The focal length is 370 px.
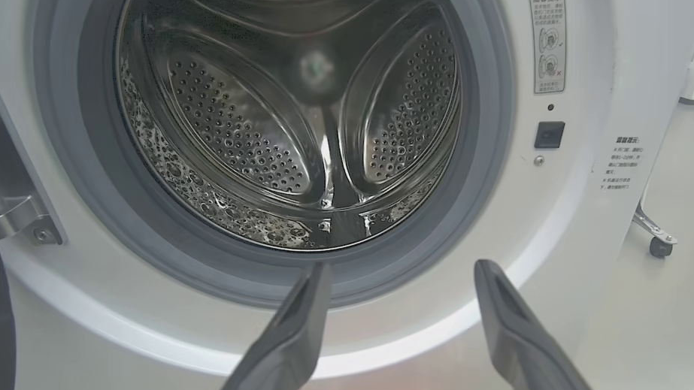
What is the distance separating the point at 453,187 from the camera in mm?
306

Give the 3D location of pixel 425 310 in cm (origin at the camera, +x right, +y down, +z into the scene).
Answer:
(7.9, 11.7, 35.5)

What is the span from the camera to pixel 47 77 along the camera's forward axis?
270 mm

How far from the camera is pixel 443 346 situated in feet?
1.22

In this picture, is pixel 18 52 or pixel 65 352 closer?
pixel 18 52

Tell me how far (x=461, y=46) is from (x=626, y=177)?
17.6cm

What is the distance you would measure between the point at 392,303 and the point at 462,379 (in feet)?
0.49

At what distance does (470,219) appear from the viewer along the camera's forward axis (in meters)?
0.32

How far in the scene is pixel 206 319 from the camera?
0.36m

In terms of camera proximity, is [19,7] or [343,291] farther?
[343,291]

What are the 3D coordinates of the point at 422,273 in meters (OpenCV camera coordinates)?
(0.074, 0.077, 0.351)

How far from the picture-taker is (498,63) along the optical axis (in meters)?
0.26

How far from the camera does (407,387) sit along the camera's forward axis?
404 mm

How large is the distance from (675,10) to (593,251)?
201 mm

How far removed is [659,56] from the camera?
0.24 m

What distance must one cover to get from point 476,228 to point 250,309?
23.0 centimetres
